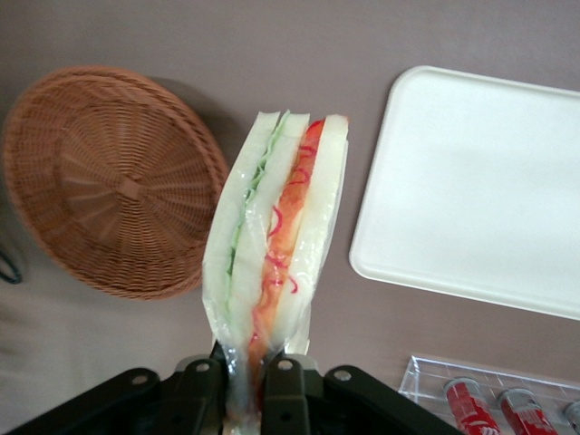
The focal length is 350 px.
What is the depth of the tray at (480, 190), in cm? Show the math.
Physical size ~ 27.2 cm
Edges: (462, 296), (505, 79)
Apparent size = sqrt((505 - 462)**2 + (296 - 79)**2) = 221 px
Distance = focal length * physical size / apparent size = 350 * 27.2 / 221 = 43.1 cm
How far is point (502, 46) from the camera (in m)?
0.363
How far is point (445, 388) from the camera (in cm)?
54.1
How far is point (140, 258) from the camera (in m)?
0.503
